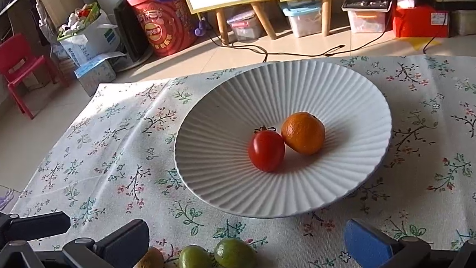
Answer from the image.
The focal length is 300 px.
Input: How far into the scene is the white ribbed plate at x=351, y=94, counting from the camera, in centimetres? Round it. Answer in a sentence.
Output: Seen from the camera, the white ribbed plate at x=351, y=94 lies at a depth of 29cm.
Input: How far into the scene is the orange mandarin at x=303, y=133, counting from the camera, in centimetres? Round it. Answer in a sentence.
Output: Seen from the camera, the orange mandarin at x=303, y=133 lies at a depth of 26cm.
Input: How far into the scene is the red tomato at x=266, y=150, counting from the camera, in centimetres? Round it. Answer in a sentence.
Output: Seen from the camera, the red tomato at x=266, y=150 lies at a depth of 27cm.
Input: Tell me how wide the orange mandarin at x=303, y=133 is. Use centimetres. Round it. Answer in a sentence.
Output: The physical width of the orange mandarin at x=303, y=133 comes out to 4cm.
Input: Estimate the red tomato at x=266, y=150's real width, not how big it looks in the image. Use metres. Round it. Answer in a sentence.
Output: A grasp on the red tomato at x=266, y=150 requires a jaw opening of about 0.03m.
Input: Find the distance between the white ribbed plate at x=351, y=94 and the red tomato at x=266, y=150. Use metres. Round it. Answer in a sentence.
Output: distance from the white ribbed plate at x=351, y=94 to the red tomato at x=266, y=150 is roughly 0.11m
